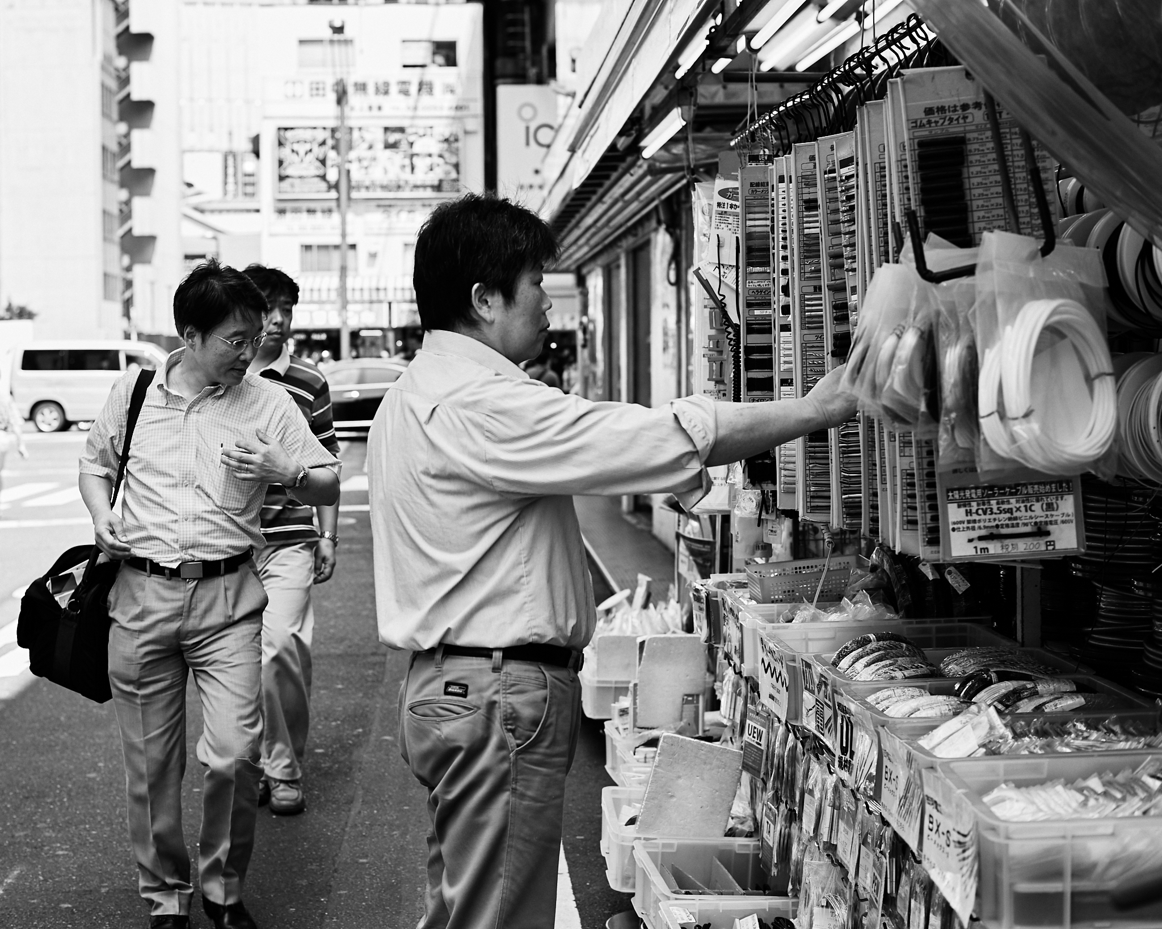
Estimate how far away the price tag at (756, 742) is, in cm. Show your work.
Edges: (759, 707), (753, 776)
Real size ~ 19.4 cm
Apparent size = sqrt((759 - 753)**2 + (776 - 707)**2) = 69 px
Focal length ~ 1300 px
Distance from the camera = focal length * real size / apparent size = 1300 * 19.4 / 69 = 365.5 cm
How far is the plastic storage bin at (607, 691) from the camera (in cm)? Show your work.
Edges: (587, 668), (587, 717)
Real size ~ 21.4 cm
Apparent size = 717 - 668 = 49 px
Distance from the camera = focal length * real size / apparent size = 1300 * 21.4 / 49 = 567.8 cm
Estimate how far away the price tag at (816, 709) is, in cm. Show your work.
Edges: (823, 654), (824, 743)
Real size ~ 19.6 cm
Apparent size = sqrt((824 - 823)**2 + (743 - 654)**2) = 89 px
Distance from the camera = focal length * real size / apparent size = 1300 * 19.6 / 89 = 286.3 cm
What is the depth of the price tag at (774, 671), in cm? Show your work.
Edges: (763, 632), (783, 721)
Real size ~ 22.7 cm
Apparent size = sqrt((783 - 763)**2 + (721 - 632)**2) = 91 px
Distance from the camera = focal length * real size / apparent size = 1300 * 22.7 / 91 = 324.3 cm
